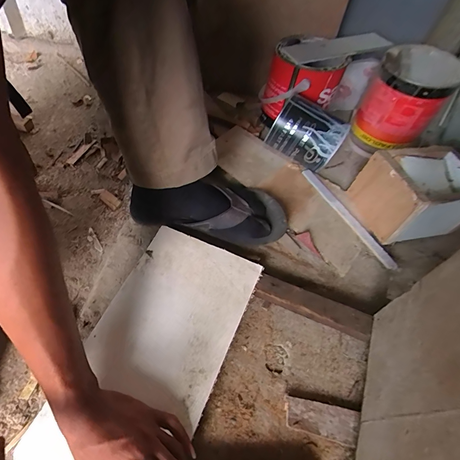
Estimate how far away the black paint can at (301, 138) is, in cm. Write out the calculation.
Opposite edges: (278, 115), (336, 151)
Real size ≈ 13.3 cm
Size in pixels = √((336 − 278)² + (151 − 115)²) = 68 px
Focal length ≈ 310 px
Depth = focal length × real size ÷ size in pixels = 310 × 13.3 ÷ 68 = 60.6 cm
